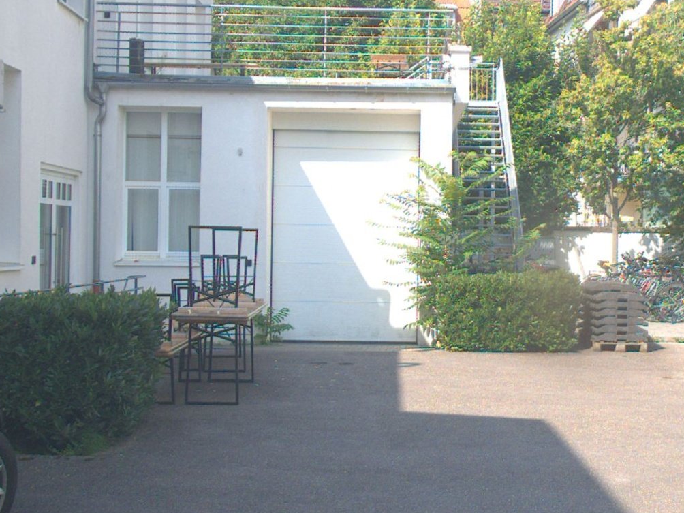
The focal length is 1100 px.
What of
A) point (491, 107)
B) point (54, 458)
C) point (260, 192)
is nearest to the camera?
point (54, 458)

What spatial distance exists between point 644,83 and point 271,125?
382 inches

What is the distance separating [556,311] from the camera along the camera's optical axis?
15.6m

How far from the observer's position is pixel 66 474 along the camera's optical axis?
7.13 meters

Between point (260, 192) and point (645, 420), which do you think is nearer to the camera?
point (645, 420)

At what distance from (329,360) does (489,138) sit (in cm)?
1158

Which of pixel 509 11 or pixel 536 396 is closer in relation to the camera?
pixel 536 396

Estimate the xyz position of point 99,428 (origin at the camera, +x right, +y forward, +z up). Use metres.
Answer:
(-1.70, 7.97, -1.15)

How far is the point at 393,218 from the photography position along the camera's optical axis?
60.2 ft

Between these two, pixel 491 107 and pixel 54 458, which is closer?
pixel 54 458

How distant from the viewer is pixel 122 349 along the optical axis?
309 inches

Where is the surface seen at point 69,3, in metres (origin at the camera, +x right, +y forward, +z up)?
(-4.20, 17.41, 3.72)

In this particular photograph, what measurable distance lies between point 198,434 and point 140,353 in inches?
33.5

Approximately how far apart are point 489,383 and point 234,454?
4763 millimetres

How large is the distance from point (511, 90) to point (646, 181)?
4.30 m

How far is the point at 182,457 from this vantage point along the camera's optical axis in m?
7.65

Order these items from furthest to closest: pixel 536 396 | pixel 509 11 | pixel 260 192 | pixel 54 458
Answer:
pixel 509 11, pixel 260 192, pixel 536 396, pixel 54 458

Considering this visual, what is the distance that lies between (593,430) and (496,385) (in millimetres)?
3024

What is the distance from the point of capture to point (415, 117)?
1821 cm

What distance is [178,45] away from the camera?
26.3 metres

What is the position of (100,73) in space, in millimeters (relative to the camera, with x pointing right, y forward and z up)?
(-3850, 18032, 2793)

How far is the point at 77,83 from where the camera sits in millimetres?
17043

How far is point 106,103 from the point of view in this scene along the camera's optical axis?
17.7 metres
